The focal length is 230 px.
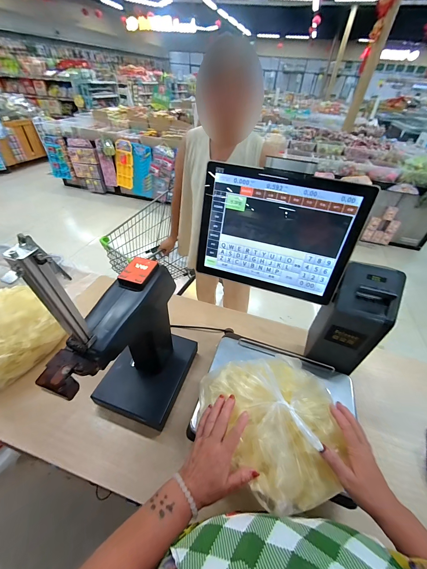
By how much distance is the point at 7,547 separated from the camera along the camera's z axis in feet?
2.557

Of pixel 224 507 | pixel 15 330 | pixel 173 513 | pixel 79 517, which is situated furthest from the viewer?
pixel 79 517

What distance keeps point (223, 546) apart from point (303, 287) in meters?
0.474

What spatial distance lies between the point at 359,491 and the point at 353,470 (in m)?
0.023

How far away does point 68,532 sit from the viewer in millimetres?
787

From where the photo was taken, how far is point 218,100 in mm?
812

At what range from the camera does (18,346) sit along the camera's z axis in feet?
1.971

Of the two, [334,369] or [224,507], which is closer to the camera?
[224,507]

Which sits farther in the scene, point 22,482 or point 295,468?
point 22,482

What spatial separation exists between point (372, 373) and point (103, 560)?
73.9 cm

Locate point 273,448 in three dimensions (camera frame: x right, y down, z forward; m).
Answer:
(0.098, 0.266, 0.376)

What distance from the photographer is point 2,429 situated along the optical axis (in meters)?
0.564

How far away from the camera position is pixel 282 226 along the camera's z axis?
1.161 metres

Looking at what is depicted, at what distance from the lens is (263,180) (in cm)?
49.8

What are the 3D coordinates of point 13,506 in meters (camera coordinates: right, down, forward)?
(-0.731, 0.813, 0.846)

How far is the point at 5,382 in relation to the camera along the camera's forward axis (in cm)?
60.6

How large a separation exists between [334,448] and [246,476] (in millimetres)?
153

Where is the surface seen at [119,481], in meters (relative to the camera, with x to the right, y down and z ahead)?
(-0.194, 0.406, 0.477)

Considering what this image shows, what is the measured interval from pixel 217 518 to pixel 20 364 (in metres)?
0.640

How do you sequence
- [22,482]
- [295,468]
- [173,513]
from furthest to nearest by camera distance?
1. [22,482]
2. [295,468]
3. [173,513]

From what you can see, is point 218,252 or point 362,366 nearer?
point 218,252

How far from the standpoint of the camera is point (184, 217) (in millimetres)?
1152

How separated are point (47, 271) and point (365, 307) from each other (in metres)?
0.595
